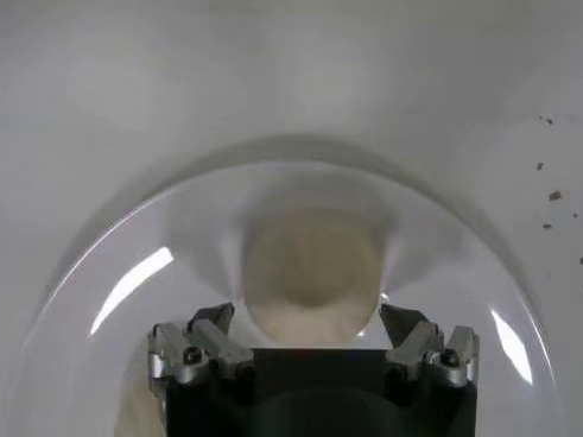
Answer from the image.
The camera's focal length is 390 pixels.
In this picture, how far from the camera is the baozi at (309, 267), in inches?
9.1in

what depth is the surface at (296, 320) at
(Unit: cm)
24.7cm

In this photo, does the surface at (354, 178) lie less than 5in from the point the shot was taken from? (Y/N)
N

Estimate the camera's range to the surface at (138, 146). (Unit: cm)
25.0cm

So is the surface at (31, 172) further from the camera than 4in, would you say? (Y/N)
Y

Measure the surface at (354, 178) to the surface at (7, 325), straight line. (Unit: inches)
9.3in

